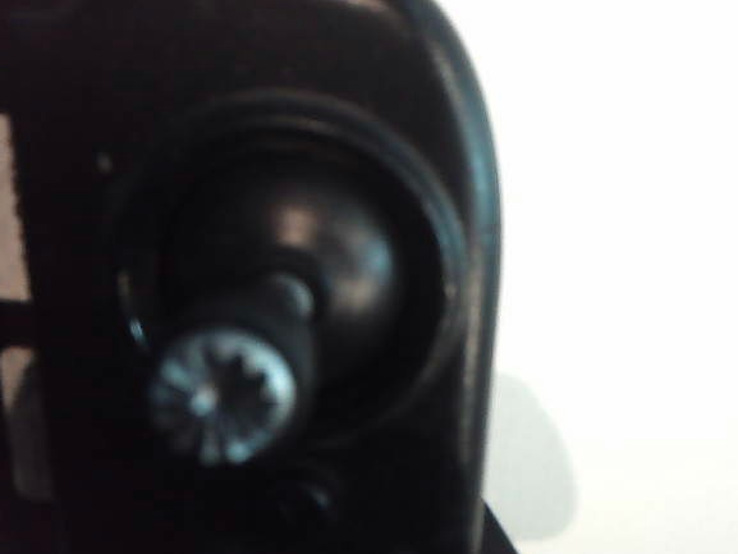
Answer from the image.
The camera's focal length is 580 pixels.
Q: How far into the scene is point (706, 56), counting from the camera? Round it.
A: 8 centimetres
Q: Does point (18, 462) fall at a range of less than 3.6 centimetres from the camera? True or false?
A: False
Q: how far away is point (42, 471) from point (175, 513)
Round it.
A: 2 centimetres
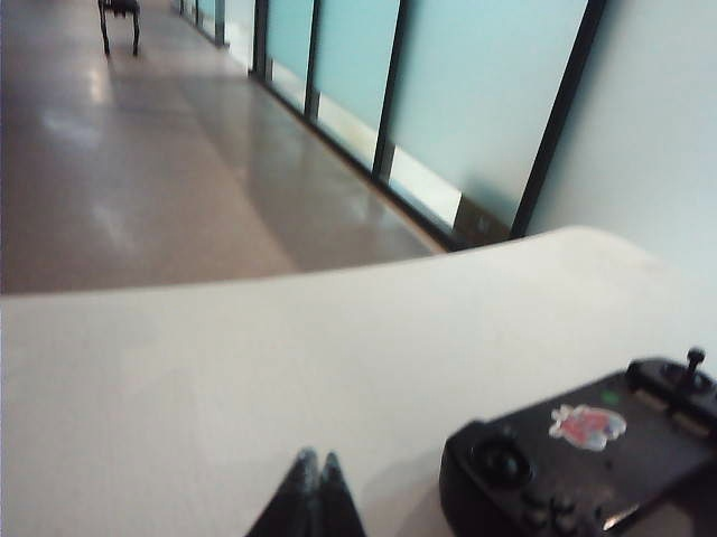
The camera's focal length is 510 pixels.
Q: How far into the scene is point (319, 370), counting from the camera? Round it.
A: 35 centimetres
Q: Does point (270, 224) fall at a range of less than 100 centimetres from the camera? True or false?
A: False
Q: how far away is point (473, 90) from point (270, 224)
Round it.
A: 99 centimetres
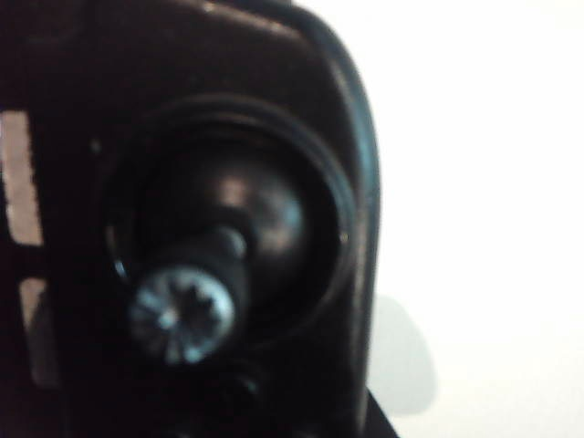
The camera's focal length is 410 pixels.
Q: How far into the scene is point (529, 48), counting from the camera? Round it.
A: 8 centimetres
Q: Does point (420, 421) fall at a range of less than 7 centimetres from the camera? True or false?
A: False
Q: how far away is point (550, 135) from point (87, 325)
Round it.
A: 9 centimetres
